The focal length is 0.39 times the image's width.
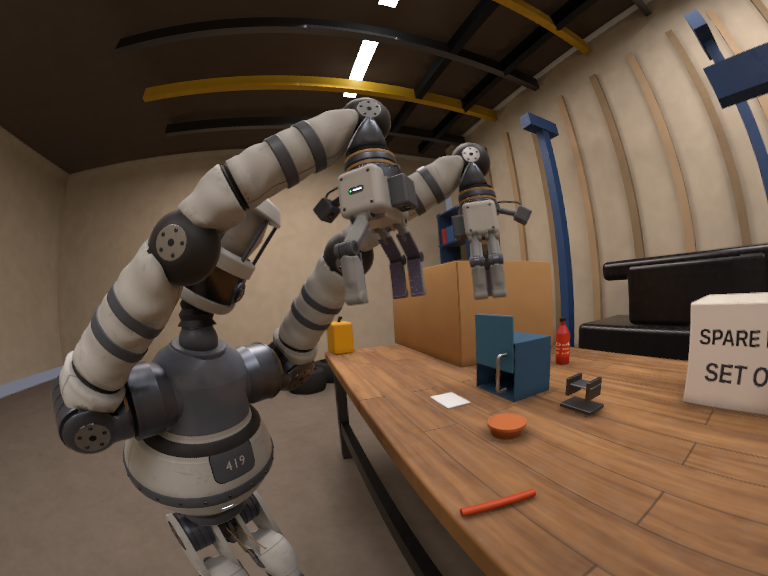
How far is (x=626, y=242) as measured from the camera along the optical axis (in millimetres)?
2357

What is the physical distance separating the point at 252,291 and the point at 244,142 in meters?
2.842

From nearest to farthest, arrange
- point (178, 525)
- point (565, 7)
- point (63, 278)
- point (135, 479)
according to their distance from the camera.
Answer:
point (135, 479) < point (178, 525) < point (565, 7) < point (63, 278)

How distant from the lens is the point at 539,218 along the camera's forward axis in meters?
3.586

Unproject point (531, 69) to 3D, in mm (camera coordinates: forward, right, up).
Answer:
(2995, 2060, 3051)

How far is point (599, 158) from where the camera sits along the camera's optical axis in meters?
2.516

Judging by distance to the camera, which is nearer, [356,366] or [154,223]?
[356,366]

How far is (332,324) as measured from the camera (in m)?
1.880

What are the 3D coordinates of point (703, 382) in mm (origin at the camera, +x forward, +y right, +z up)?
(451, 897, -265)

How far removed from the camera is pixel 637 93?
70.83 inches

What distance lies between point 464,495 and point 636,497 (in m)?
0.326

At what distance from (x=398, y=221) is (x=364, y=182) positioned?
6.6 cm

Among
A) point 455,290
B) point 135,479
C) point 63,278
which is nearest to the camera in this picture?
point 135,479

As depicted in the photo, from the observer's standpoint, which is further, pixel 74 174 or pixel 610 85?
pixel 74 174

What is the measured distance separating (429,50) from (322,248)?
3805 mm

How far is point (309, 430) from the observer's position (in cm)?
242.3

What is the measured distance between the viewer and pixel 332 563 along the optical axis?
2.979 feet

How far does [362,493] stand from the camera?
4.899 feet

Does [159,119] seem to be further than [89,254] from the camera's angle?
No

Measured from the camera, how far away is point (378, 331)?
5.672m

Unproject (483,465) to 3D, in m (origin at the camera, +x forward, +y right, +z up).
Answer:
(0.530, 0.212, -0.378)

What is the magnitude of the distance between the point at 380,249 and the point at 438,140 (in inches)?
93.40

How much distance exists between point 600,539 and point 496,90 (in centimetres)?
498.5
